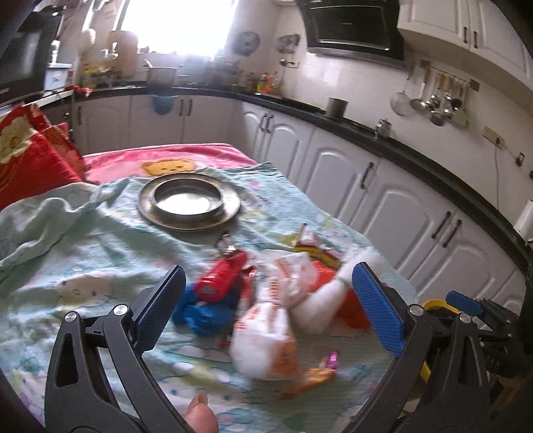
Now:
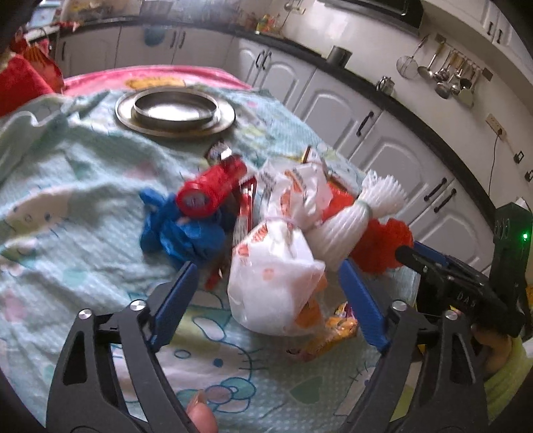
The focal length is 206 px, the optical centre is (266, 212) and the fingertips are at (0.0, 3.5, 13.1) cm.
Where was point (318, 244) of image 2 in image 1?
[302, 315]
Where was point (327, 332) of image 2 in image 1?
[305, 378]
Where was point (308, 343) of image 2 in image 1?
[289, 386]
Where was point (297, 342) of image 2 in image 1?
[279, 385]
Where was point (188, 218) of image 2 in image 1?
[204, 302]
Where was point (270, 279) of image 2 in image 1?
[256, 345]
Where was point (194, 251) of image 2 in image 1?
[209, 325]
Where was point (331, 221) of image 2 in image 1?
[313, 297]
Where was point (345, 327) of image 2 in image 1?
[321, 375]
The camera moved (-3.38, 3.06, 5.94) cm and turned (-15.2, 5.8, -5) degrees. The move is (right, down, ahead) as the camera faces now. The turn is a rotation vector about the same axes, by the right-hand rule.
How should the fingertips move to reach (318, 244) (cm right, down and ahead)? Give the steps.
In image 1: (302, 315)
Lens distortion: significant, but it mostly cancels in the depth
With the camera's turn undone = (302, 315) rotated by (15.2, -5.8, 5) degrees = (273, 254)
Shift in x = 273 − 318 = -45 px
Pixels from centre = 273 − 266 = 7 px
Depth = (focal length × move right − pixels from centre × move ahead) / shift = (206 × (-3.38) − 7 × 5.94) / (-45) = (-696.28 − 41.58) / (-45) = -737.86 / (-45) = 16.4 cm
Right of the camera ≈ 4.3 cm
Down from the camera ≈ 2.7 cm
Offset = (right, down, depth) − fingertips = (4.3, 2.7, 16.4) − (0.0, 3.5, 13.1) = (4.3, -0.8, 3.3) cm
Is that point where the fingertips would close? no
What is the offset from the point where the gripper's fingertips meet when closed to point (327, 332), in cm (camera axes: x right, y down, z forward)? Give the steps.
In image 1: (305, 378)
Lens distortion: significant, but it mostly cancels in the depth
With the camera's turn undone = (305, 378) rotated by (15.2, -5.8, 5) degrees = (269, 303)
Shift in x = 269 − 327 = -58 px
Pixels from centre = 269 − 266 = 3 px
Depth = (focal length × move right − pixels from centre × move ahead) / shift = (206 × (-3.38) − 3 × 5.94) / (-58) = (-696.28 − 17.82) / (-58) = -714.1 / (-58) = 12.3 cm
Right of the camera ≈ 4.4 cm
Down from the camera ≈ 8.5 cm
Offset = (right, down, depth) − fingertips = (4.4, 8.5, 12.3) − (0.0, 3.5, 13.1) = (4.4, 5.0, -0.8) cm
Is that point where the fingertips would close? no
